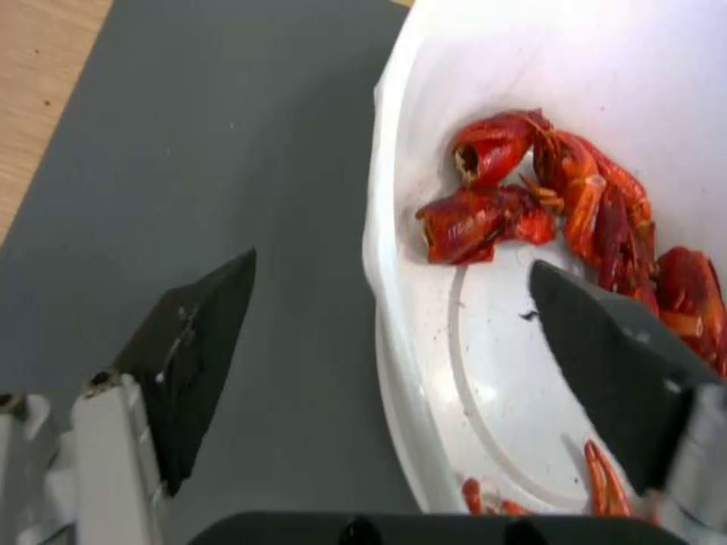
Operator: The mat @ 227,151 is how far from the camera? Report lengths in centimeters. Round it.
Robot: 21
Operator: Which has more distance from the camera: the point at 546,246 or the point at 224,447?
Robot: point at 546,246
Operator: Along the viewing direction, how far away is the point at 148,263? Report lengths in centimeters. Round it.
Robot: 18
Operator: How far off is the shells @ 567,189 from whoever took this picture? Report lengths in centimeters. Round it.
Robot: 18
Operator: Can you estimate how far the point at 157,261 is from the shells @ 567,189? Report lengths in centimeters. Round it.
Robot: 20
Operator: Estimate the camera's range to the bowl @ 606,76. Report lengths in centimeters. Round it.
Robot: 19
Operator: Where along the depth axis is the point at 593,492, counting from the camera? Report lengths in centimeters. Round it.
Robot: 18
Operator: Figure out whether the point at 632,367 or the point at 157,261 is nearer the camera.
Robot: point at 632,367
